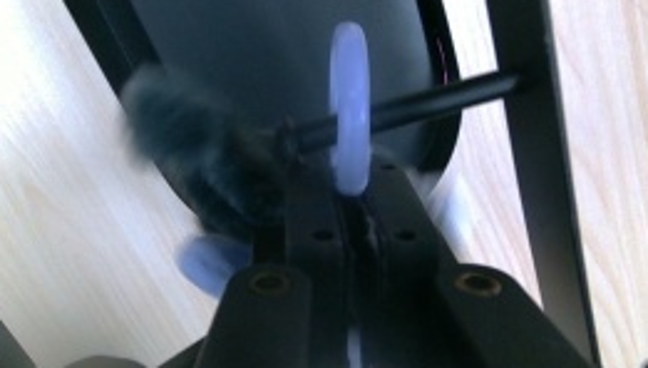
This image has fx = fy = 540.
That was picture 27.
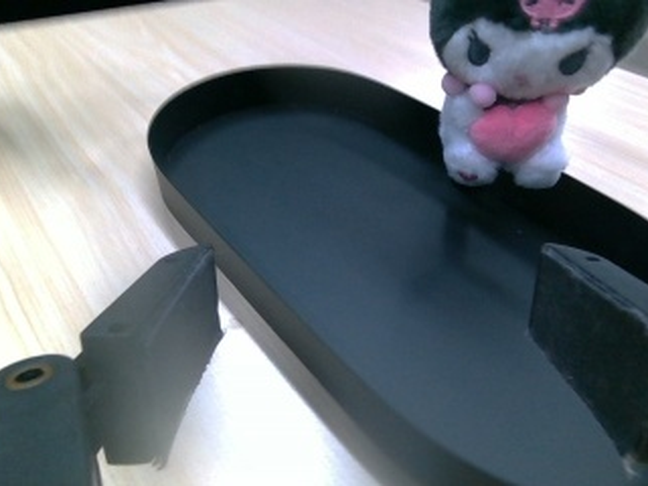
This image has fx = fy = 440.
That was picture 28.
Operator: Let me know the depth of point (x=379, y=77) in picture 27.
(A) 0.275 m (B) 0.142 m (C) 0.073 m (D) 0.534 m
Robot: A
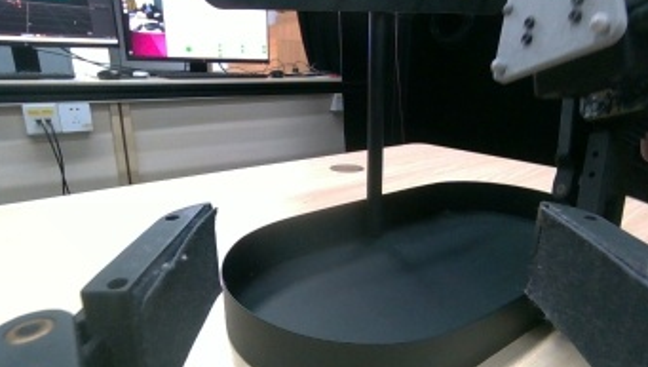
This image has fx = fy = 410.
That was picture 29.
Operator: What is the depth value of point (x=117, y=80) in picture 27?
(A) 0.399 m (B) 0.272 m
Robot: B
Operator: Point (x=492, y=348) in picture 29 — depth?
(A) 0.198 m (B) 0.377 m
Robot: A
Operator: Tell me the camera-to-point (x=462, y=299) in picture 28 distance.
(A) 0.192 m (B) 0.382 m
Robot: A
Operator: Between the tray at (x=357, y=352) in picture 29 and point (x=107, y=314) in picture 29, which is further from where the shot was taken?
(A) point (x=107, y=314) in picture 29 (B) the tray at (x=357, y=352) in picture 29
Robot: B
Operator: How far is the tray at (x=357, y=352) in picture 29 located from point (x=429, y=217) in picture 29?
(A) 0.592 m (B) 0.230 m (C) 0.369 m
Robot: B
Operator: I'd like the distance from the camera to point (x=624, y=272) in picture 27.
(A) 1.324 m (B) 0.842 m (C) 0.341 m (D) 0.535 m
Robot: C
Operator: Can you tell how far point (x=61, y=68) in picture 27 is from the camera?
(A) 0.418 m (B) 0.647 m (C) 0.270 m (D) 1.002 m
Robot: C
